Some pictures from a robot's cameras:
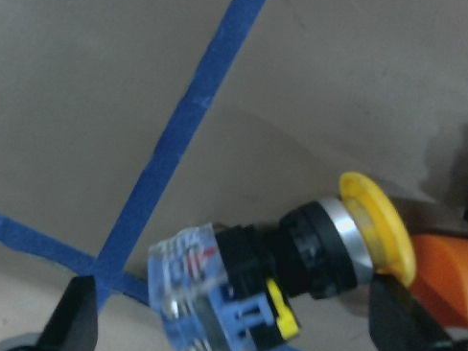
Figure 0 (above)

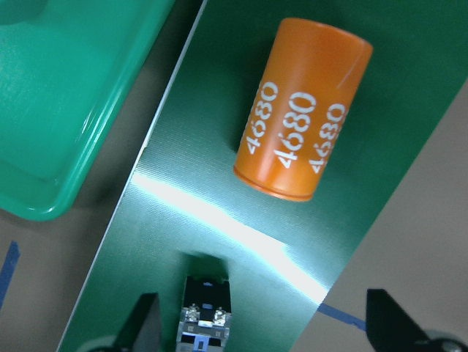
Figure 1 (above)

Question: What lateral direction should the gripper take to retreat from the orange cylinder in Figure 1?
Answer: left

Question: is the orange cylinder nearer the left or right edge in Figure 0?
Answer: right

